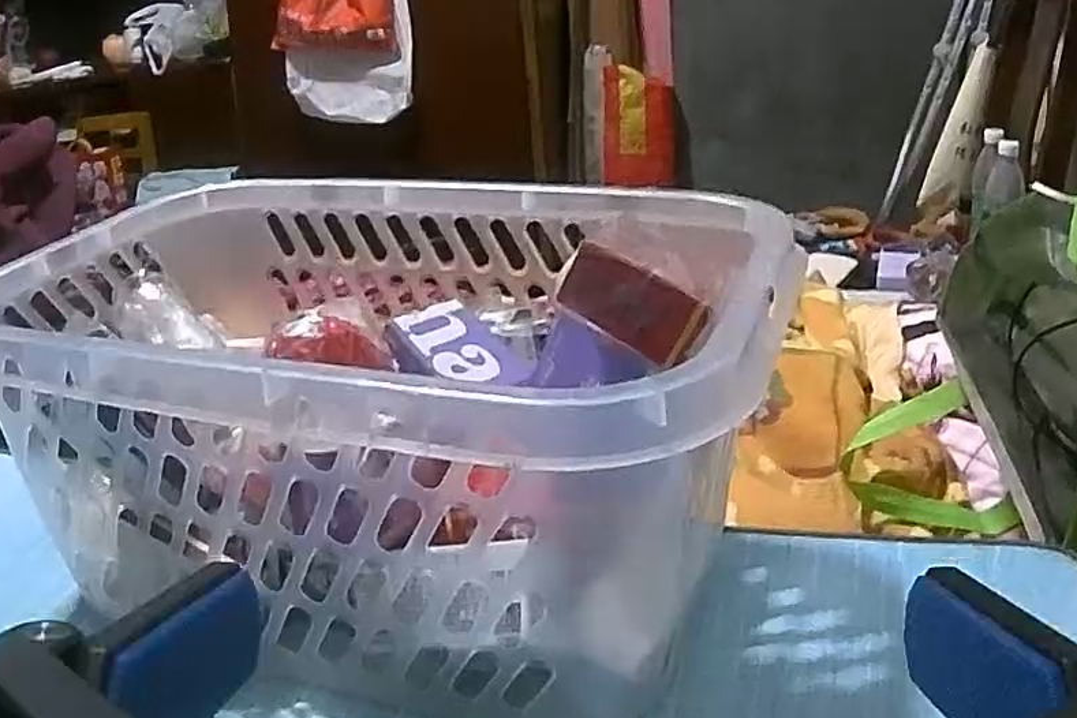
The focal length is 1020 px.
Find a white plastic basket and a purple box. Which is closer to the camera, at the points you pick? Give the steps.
White plastic basket: pixel (526, 601), depth ≈ 27.7 cm
Purple box: pixel (442, 341), depth ≈ 37.1 cm
Depths: 27.7 < 37.1
Closer: white plastic basket
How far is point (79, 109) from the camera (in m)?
2.65
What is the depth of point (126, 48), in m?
2.58
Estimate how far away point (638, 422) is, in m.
0.23
